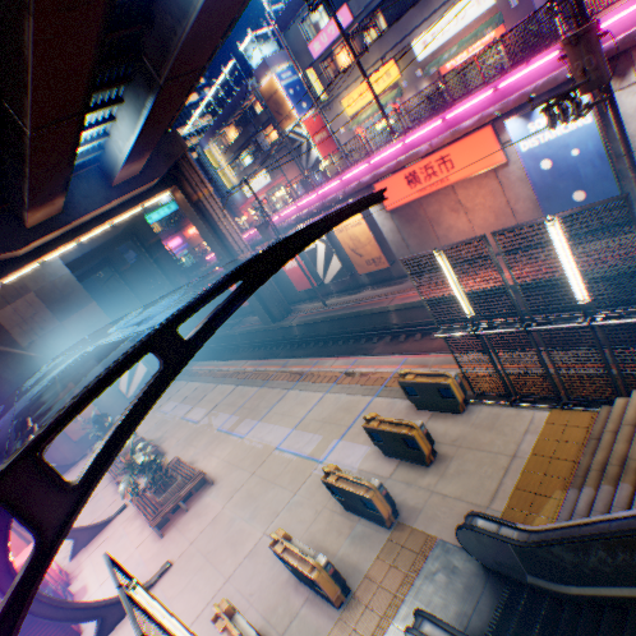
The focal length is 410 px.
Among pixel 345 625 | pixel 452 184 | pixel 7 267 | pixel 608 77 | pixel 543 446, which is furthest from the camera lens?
pixel 7 267

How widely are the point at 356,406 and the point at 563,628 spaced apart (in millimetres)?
9528

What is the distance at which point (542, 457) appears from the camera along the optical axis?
30.4 feet

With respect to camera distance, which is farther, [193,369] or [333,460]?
[193,369]

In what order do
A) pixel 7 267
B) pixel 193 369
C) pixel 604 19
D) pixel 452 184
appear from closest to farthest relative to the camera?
pixel 604 19 → pixel 452 184 → pixel 7 267 → pixel 193 369

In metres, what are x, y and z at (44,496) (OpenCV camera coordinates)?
(-4.01, 2.62, 5.89)

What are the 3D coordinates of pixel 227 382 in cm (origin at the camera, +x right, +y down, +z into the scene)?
(-592, 428, 2668)

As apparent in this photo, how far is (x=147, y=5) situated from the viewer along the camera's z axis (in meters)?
14.2

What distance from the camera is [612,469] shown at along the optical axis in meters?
7.38

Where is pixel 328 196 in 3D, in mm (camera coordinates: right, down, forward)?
(643, -7307, 24811)

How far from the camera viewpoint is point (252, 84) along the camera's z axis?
40421mm

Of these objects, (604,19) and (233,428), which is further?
(233,428)

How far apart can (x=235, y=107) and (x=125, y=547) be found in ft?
140

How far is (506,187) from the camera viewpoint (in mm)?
17542

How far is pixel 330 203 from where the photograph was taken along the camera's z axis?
2438 cm

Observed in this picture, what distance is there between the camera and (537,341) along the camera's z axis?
588 inches

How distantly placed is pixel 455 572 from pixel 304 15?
35344 mm

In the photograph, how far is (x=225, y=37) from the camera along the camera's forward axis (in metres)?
20.0

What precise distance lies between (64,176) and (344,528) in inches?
756

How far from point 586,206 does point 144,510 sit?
17.8 m

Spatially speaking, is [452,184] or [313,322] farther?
[313,322]

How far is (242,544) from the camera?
1233 centimetres

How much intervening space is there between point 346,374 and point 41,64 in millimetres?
14507
